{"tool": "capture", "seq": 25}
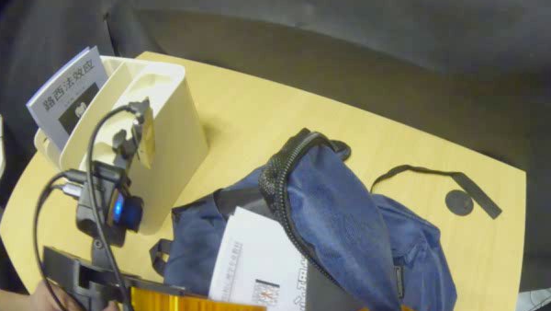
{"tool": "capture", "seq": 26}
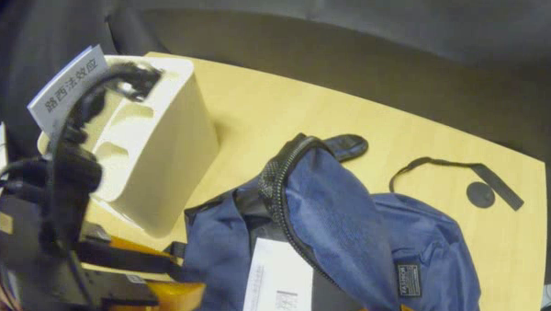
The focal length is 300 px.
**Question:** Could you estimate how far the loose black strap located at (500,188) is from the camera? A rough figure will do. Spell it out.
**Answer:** Sixteen inches.

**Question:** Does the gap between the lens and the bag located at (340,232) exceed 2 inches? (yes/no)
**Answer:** Yes.

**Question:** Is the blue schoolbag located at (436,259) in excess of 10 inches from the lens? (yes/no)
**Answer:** Yes.

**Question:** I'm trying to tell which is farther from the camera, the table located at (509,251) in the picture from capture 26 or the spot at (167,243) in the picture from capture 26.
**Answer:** The spot at (167,243) in the picture from capture 26.

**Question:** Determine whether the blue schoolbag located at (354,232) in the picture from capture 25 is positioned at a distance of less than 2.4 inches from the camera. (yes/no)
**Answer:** No.

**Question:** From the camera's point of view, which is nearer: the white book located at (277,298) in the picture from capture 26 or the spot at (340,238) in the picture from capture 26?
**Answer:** The spot at (340,238) in the picture from capture 26.

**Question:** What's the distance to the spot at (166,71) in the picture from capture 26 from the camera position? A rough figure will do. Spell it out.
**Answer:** Eighteen inches.

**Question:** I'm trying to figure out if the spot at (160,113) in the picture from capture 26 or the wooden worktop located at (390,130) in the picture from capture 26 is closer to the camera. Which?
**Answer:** The spot at (160,113) in the picture from capture 26.

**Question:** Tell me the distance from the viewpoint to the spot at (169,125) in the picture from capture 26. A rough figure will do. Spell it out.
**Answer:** Sixteen inches.

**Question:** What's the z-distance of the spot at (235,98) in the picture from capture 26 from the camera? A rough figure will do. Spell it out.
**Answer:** Twenty-seven inches.

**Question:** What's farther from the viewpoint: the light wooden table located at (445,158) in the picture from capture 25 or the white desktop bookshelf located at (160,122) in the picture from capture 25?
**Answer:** The light wooden table.

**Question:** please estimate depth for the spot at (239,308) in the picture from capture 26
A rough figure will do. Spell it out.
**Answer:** Fourteen inches.

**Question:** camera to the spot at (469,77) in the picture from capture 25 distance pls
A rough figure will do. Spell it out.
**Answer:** Fifteen inches.

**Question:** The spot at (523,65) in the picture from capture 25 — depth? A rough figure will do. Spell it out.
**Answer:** Twelve inches.

